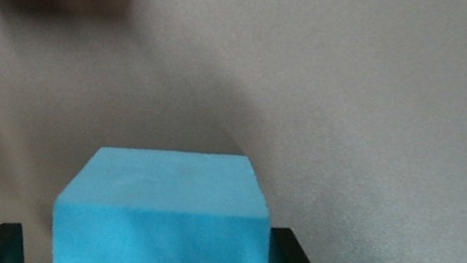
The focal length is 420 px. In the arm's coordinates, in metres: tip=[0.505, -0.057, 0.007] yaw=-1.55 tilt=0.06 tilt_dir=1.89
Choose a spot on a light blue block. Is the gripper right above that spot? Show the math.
Light blue block: pixel (160, 248)
Going straight down, the gripper lands at: (146, 248)
Offset right in the image ≈ 0.009 m
Offset up in the image ≈ 0.022 m
Image right, in the arm's axes = (cos(yaw), sin(yaw)) = (cos(-1.55), sin(-1.55)) = (0.021, -1.000)
Image up, in the arm's axes = (-sin(yaw), cos(yaw)) = (1.000, 0.021)
Move = offset right · image right + offset up · image up = 0.009 · (0.021, -1.000) + 0.022 · (1.000, 0.021) = (0.022, -0.009) m
Goal = tip + move = (0.505, -0.057) + (0.022, -0.009) = (0.527, -0.066) m
Length of the move = √(0.022² + (-0.009)²) = 0.024 m
Lined up (within 0.02 m)? 0.024 ≥ 0.02, so no
